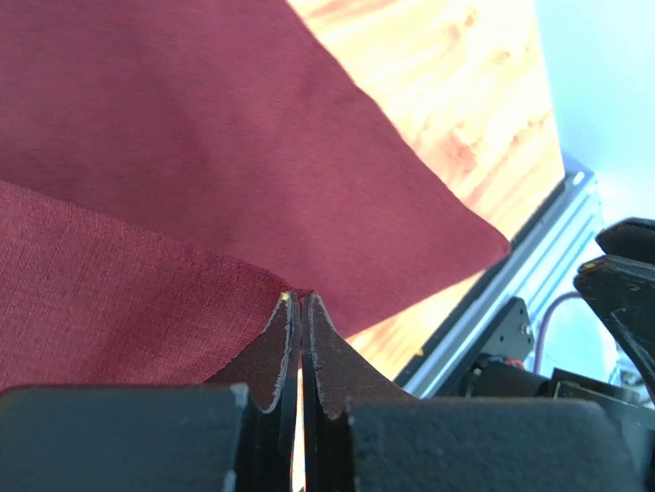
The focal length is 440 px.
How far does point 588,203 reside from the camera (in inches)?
21.47

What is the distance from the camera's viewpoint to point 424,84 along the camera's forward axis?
1.094ft

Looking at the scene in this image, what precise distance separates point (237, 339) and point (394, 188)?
0.18 metres

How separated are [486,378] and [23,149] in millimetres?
373

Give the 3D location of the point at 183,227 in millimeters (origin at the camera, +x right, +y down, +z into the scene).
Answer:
(-74, -10, 224)

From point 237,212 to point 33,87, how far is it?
0.11m

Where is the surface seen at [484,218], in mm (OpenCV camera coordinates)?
(141, -25, 407)

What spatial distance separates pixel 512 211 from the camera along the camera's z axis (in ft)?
1.43

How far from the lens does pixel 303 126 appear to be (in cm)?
26.5

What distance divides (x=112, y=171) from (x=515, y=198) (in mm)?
369

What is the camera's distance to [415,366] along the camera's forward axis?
367 mm

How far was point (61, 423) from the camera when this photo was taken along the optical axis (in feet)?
0.10

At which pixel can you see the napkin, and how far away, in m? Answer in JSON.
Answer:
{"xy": [117, 155], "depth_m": 0.200}

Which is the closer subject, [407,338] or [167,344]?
[167,344]

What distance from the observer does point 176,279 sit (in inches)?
7.36

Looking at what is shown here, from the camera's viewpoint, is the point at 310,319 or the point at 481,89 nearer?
the point at 310,319

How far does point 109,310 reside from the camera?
7.21 inches

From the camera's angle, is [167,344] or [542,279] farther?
[542,279]
